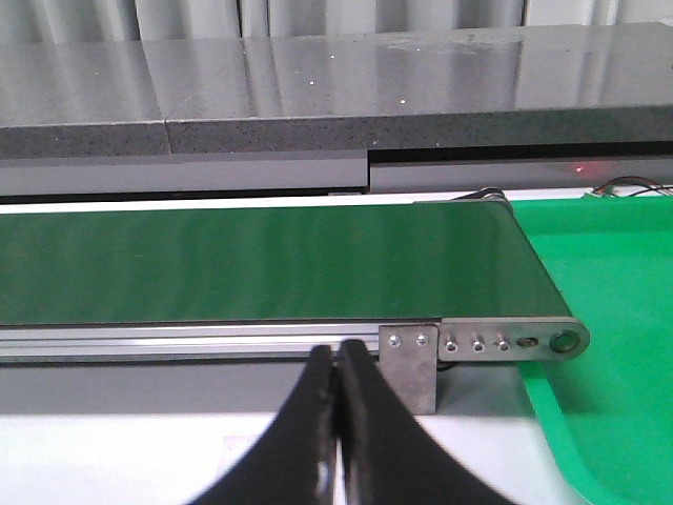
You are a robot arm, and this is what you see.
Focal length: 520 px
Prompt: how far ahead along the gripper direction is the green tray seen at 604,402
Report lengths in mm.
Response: About 167 mm.

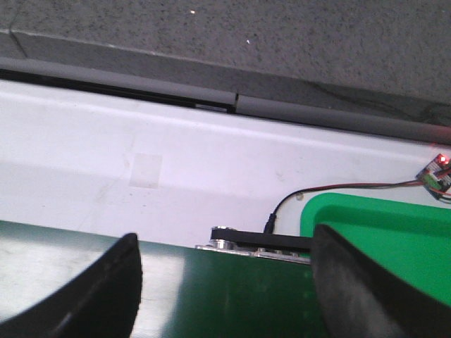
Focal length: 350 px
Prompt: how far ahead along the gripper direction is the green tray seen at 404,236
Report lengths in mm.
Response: About 222 mm.

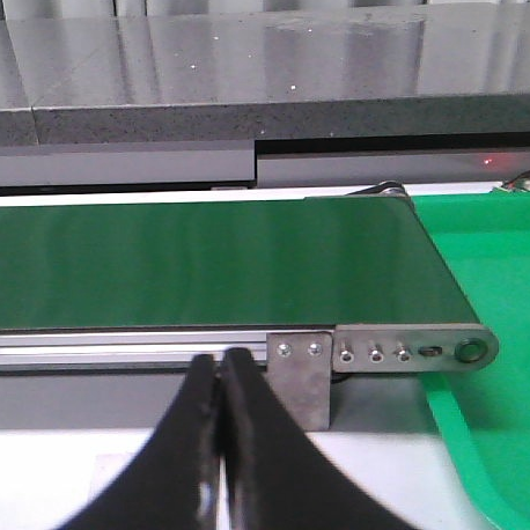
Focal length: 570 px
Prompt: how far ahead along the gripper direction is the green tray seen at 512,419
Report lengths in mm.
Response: About 166 mm.

